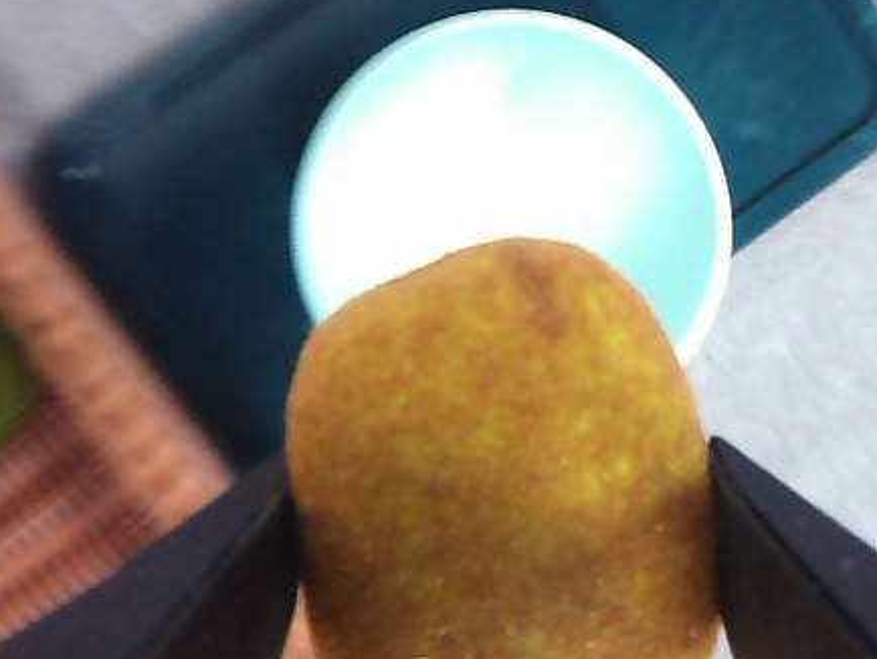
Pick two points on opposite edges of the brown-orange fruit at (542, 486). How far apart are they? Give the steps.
Physical span ≈ 4.9 cm
Opposite edges: (296, 500), (708, 478)
Span in pixels = √((708 - 296)² + (500 - 478)²) = 413 px
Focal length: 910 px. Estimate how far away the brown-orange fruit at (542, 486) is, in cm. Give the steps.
Depth = focal length × physical span / span in pixels = 910 × 4.9 / 413 = 10.8 cm
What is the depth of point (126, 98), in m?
0.29
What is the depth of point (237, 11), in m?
0.29
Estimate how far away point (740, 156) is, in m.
0.31
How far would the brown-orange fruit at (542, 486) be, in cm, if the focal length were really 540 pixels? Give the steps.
Depth = focal length × physical span / span in pixels = 540 × 4.9 / 413 = 6.4 cm
